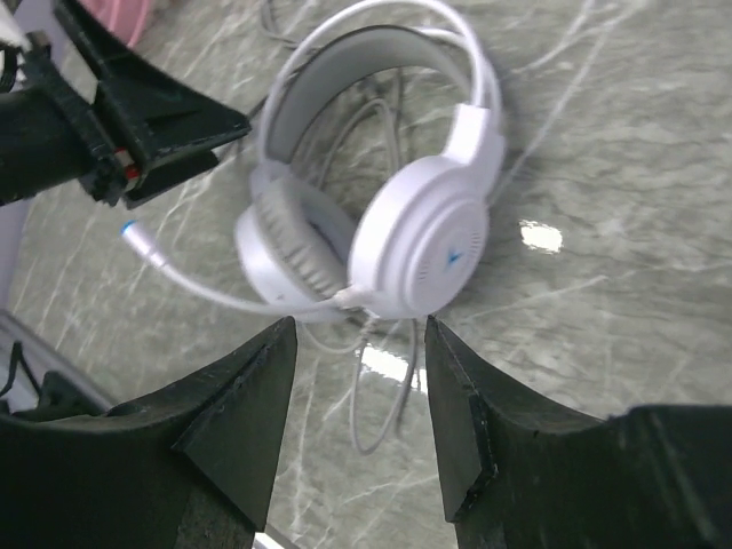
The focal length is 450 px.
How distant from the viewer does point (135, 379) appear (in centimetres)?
48.5

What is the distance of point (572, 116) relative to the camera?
275 mm

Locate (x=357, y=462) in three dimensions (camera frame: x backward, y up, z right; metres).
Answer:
(-0.332, -0.141, -0.013)

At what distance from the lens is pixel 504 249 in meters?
0.289

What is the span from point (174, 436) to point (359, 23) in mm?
381

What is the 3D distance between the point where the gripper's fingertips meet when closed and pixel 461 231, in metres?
0.108

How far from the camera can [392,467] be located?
317mm

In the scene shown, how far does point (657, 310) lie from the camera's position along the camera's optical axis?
0.798 ft

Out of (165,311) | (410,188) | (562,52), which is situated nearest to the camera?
(410,188)

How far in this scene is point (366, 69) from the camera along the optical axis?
13.02 inches

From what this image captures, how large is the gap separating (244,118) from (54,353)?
473 mm

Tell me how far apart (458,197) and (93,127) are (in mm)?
215

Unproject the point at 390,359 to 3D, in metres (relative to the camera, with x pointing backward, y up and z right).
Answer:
(-0.325, -0.063, 0.012)

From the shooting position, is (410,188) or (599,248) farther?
(599,248)

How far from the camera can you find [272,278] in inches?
10.11

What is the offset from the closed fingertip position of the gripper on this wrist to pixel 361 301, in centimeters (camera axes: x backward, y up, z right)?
(-8.5, 0.3, -0.1)

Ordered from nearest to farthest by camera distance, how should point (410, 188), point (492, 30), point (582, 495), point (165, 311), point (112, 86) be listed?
point (582, 495) → point (410, 188) → point (112, 86) → point (492, 30) → point (165, 311)

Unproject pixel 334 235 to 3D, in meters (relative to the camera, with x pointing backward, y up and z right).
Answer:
(-0.291, 0.024, -0.026)

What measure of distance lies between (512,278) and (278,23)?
32.4cm

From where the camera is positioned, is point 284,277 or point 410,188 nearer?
point 410,188

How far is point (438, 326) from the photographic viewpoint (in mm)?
134

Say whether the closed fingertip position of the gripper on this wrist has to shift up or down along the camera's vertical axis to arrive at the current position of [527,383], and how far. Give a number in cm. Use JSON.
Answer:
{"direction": "down", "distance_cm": 5.0}

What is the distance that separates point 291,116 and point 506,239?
186mm

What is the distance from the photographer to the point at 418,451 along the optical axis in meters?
0.308

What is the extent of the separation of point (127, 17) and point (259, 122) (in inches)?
8.60

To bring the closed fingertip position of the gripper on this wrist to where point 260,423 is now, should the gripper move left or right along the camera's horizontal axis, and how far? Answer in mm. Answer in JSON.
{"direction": "left", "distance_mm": 21}

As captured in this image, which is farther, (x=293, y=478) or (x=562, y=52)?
(x=293, y=478)
